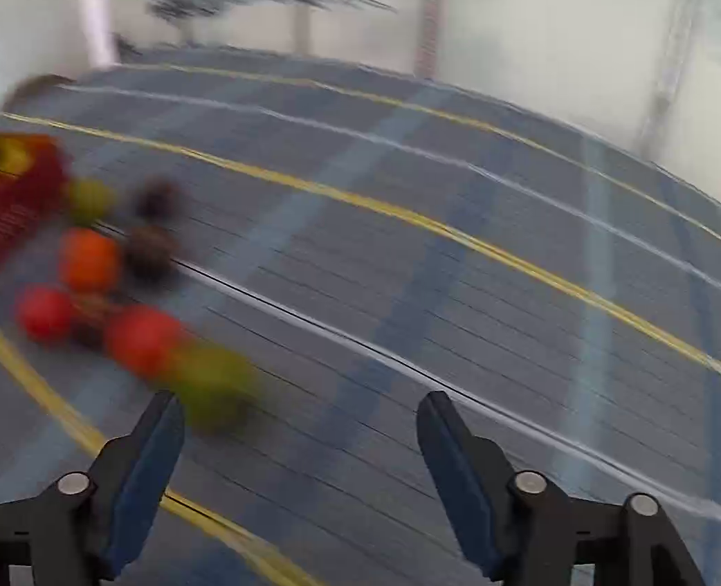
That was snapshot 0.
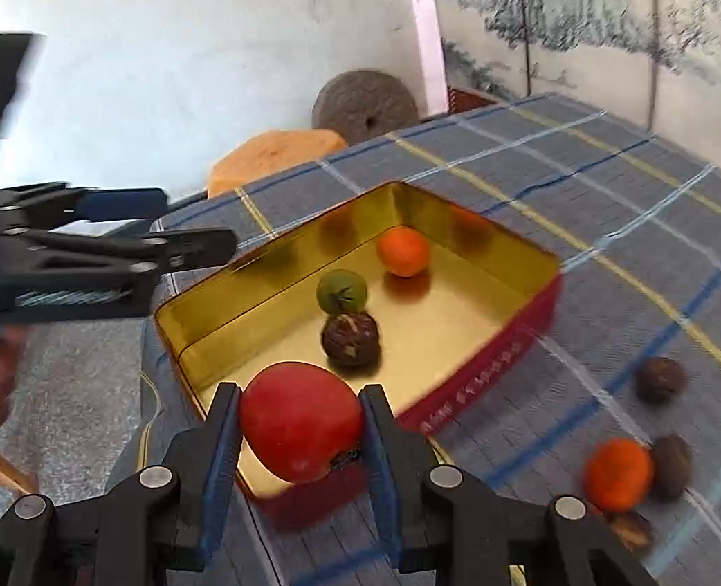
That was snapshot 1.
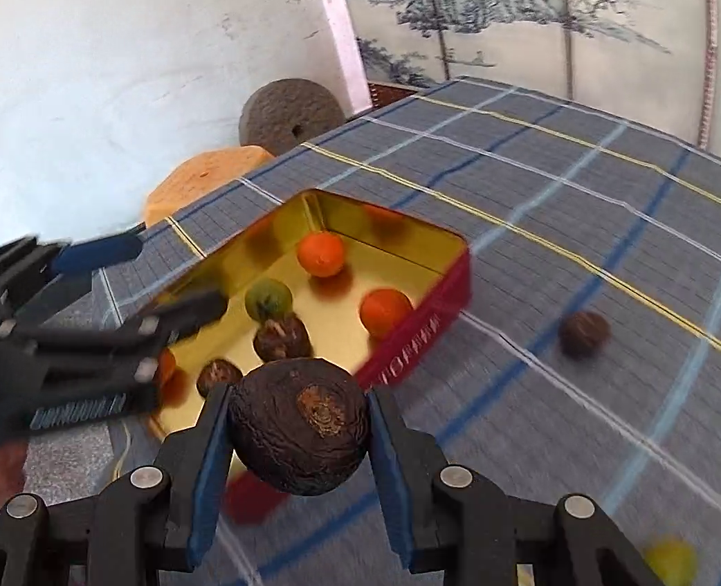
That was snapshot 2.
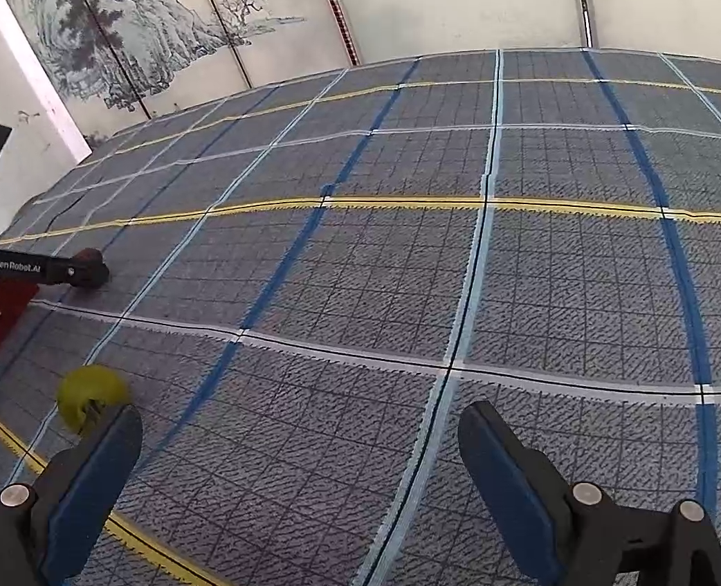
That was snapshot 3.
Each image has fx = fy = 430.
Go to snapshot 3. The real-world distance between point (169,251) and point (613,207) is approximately 292 mm.
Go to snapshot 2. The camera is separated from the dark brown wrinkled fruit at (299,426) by 98 mm.
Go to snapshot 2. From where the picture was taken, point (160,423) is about 279 mm away.
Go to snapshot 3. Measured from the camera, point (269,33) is 932 mm away.
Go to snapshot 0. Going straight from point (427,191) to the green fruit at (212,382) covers 223 mm.
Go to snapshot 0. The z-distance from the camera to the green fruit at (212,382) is 147 mm.
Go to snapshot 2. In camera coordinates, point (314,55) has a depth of 1645 mm.
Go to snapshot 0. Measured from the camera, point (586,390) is 196 mm away.
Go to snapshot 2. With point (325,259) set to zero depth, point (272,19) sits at 1113 mm.
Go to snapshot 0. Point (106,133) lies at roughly 359 mm from the camera.
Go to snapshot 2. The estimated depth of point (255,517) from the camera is 216 mm.
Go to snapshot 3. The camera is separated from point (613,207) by 198 mm.
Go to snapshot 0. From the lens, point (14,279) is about 207 mm away.
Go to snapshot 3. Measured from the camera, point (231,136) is 440 mm away.
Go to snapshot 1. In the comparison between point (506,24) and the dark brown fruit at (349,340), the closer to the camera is the dark brown fruit at (349,340).
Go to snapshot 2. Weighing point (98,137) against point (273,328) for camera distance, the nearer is point (273,328).
